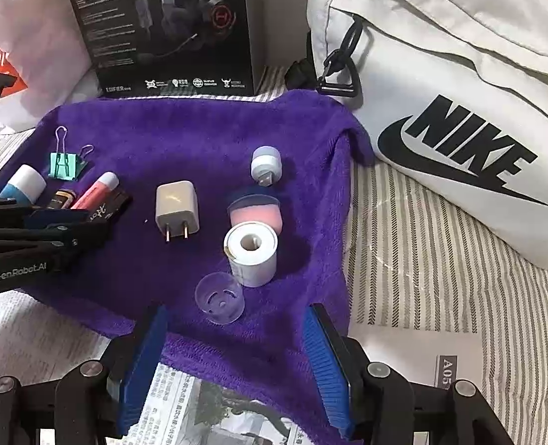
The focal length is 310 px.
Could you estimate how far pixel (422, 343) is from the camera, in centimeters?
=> 16.4cm
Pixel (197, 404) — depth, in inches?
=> 5.9in
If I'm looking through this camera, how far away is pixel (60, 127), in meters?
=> 0.287m
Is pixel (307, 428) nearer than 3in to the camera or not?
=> no
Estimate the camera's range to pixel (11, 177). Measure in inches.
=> 9.3in
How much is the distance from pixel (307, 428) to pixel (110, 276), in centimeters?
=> 16.3cm
